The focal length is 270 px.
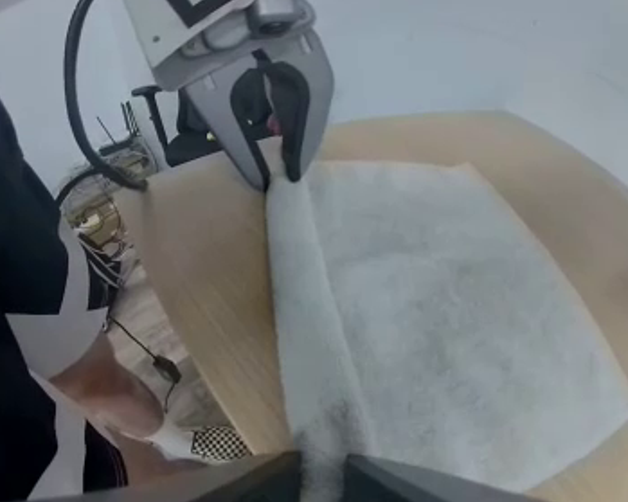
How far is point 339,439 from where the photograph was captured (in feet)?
0.331

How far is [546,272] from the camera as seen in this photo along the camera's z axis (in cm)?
18.8

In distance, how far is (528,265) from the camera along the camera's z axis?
0.191 m

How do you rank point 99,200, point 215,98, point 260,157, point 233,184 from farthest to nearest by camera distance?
point 99,200 → point 233,184 → point 260,157 → point 215,98

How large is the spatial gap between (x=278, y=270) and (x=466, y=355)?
0.394 ft

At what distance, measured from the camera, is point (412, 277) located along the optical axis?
169mm

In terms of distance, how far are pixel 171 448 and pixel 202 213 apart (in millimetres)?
735

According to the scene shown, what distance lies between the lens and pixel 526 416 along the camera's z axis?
10.2 cm

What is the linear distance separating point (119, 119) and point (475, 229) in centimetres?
192.4

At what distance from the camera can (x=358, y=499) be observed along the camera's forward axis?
7.2 centimetres

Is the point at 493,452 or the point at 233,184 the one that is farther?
the point at 233,184

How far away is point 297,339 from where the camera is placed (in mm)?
133

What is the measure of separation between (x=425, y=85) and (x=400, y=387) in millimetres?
1093

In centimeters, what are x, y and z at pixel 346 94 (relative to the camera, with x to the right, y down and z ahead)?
(13.8, -71.3, 120.8)

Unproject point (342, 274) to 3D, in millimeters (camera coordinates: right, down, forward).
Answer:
(18, 14, 167)

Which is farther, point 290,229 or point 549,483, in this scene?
point 290,229

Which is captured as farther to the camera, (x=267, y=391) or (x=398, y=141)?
(x=398, y=141)

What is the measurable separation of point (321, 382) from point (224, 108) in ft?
0.596

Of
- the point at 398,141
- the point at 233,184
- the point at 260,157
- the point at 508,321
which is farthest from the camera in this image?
the point at 398,141

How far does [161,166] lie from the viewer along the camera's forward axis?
1.599m

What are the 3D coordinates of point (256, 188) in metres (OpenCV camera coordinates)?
(-0.046, -0.051, 0.221)

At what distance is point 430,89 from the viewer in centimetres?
89.7

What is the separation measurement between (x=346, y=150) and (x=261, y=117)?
1.338m
